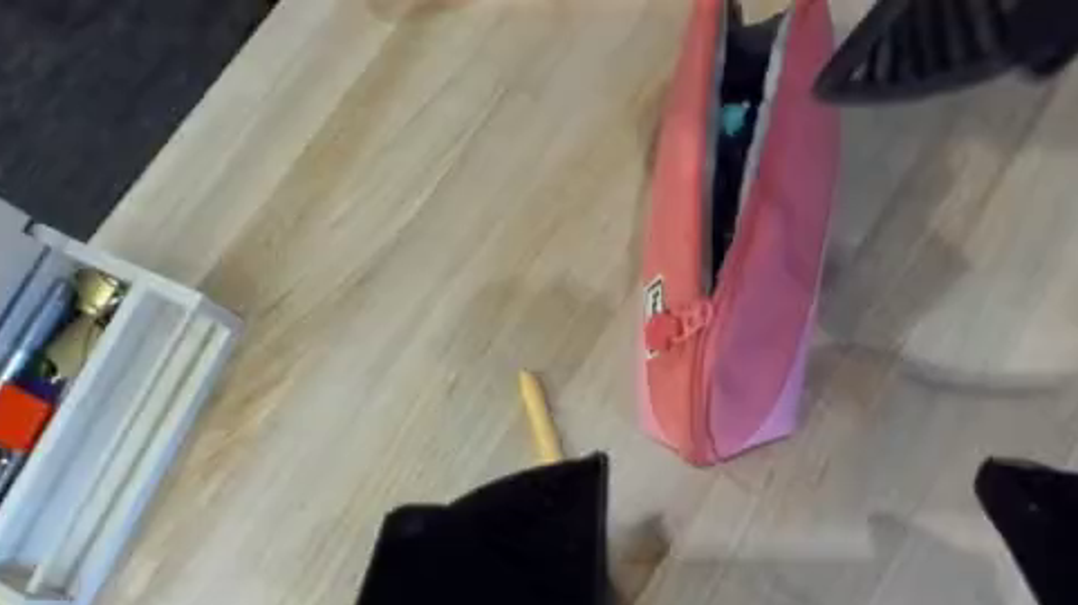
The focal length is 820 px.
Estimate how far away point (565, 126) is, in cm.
47.6
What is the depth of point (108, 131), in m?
1.609
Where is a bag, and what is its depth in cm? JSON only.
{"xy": [709, 301], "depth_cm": 33.2}
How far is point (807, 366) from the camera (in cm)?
41.7
